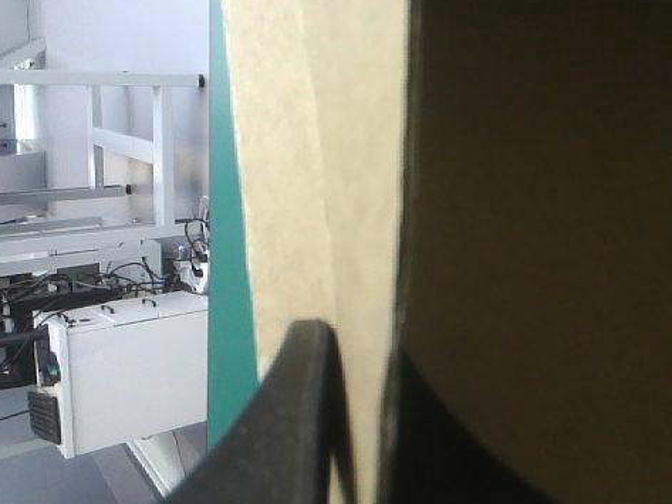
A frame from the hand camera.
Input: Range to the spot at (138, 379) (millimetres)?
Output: 2300 mm.
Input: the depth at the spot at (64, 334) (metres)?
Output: 2.147 m.
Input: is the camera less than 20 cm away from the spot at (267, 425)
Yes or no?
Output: Yes.
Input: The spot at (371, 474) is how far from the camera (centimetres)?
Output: 8.8 cm.
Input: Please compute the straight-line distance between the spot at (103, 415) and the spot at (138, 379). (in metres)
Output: 0.143 m.
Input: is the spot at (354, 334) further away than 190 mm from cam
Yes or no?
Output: No.
